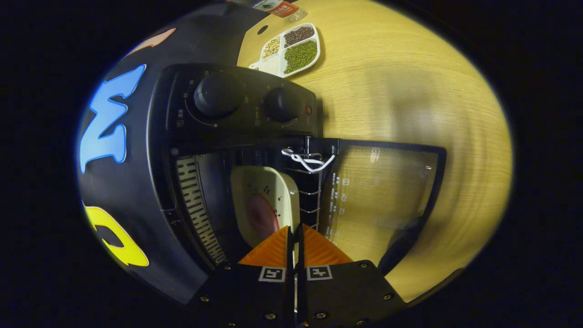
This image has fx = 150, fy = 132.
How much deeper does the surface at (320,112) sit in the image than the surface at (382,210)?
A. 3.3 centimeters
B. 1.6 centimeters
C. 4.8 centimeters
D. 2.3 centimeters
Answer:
A. 3.3 centimeters
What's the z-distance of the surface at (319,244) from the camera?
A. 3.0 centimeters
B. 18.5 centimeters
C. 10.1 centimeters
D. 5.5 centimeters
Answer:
C. 10.1 centimeters
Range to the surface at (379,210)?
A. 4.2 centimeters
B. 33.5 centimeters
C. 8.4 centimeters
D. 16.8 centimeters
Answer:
D. 16.8 centimeters
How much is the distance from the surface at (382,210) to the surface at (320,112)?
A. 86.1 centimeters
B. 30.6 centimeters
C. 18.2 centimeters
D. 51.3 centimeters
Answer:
C. 18.2 centimeters
